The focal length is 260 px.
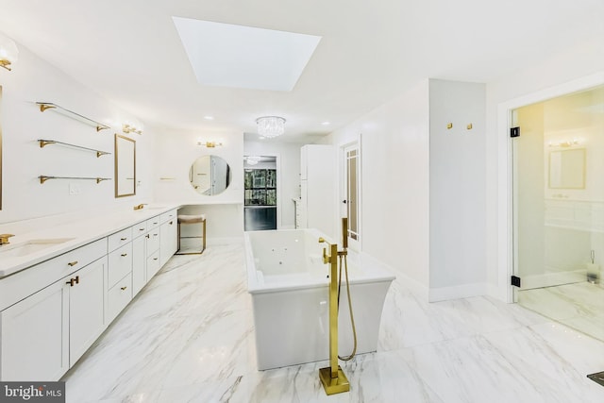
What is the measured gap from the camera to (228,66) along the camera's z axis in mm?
2758

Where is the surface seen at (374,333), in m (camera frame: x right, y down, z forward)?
(0.52, 0.96, 1.91)

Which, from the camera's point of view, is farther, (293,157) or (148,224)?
(293,157)

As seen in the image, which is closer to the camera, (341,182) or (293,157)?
(341,182)

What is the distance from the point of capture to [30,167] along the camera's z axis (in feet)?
6.89

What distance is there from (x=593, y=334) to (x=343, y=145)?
150 inches

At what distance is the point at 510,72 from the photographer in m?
2.52

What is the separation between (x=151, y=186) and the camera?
4.81 m

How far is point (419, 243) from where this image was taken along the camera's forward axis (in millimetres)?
2855

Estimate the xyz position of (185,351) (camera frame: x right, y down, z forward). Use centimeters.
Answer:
(-86, 110, 194)

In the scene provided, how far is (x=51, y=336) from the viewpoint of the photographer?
57.8 inches

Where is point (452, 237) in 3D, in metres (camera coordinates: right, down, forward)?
(1.58, 0.38, 2.76)

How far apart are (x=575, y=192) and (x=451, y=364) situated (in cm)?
262

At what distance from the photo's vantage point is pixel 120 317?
7.95 ft

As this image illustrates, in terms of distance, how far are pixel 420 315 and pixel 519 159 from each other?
186 cm

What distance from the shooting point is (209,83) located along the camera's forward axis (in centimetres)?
278

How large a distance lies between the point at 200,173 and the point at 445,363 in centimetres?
481

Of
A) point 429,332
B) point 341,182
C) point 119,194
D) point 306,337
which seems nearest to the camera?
point 306,337

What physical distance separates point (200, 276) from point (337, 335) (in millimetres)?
2453

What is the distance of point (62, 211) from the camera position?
2.44 meters

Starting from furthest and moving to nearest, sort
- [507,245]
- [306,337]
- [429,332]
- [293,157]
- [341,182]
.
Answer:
[293,157] → [341,182] → [507,245] → [429,332] → [306,337]

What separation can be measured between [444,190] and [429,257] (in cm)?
71
